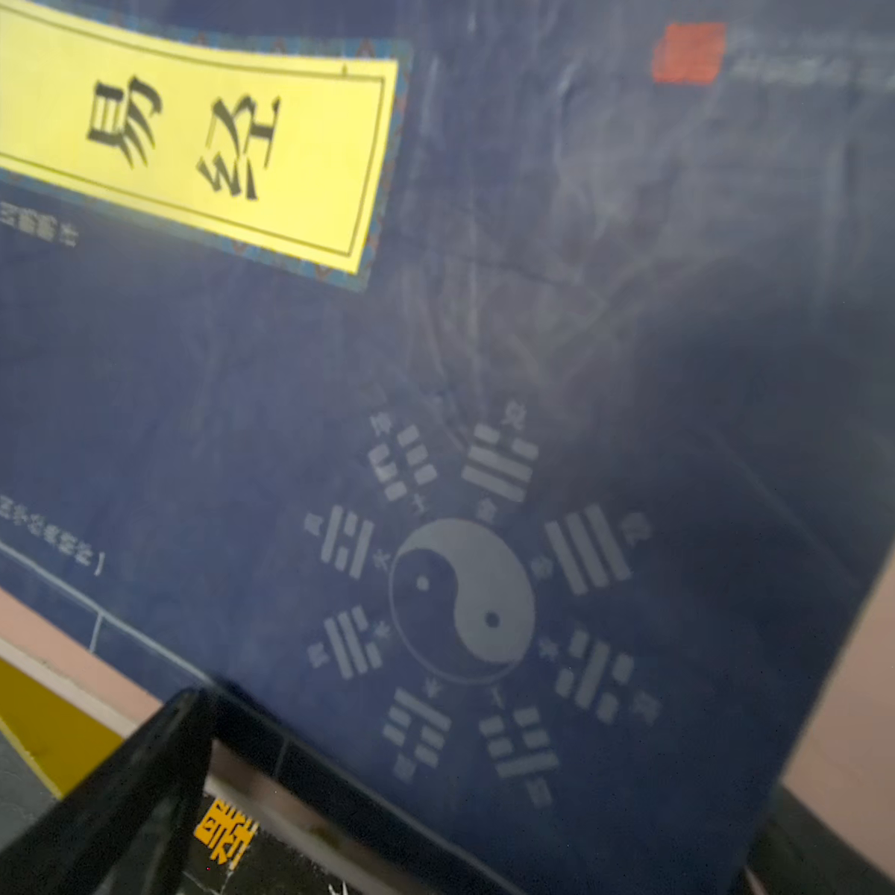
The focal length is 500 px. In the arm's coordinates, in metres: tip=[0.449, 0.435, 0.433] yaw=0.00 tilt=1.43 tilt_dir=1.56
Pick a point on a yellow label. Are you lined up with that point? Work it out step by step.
Yellow label: at (227, 141)
Going straight down, the gripper lands at: (421, 717)
Gap right in the image ≈ -0.037 m
Gap up in the image ≈ 0.041 m
Image right, in the arm's axes = (cos(yaw), sin(yaw)) = (cos(0.00), sin(0.00)) = (1.000, 0.000)
Image up, in the arm's axes = (-sin(yaw), cos(yaw)) = (0.000, 1.000)
Move = gap right × image right + gap up × image up = -0.037 × (1.000, 0.000) + 0.041 × (0.000, 1.000) = (-0.037, 0.041) m
Target = tip + move = (0.449, 0.435) + (-0.037, 0.041) = (0.412, 0.476) m
Distance to move = √((-0.037)² + 0.041²) = 0.055 m
Lined up (within 0.02 m)? 0.055 ≥ 0.02, so no
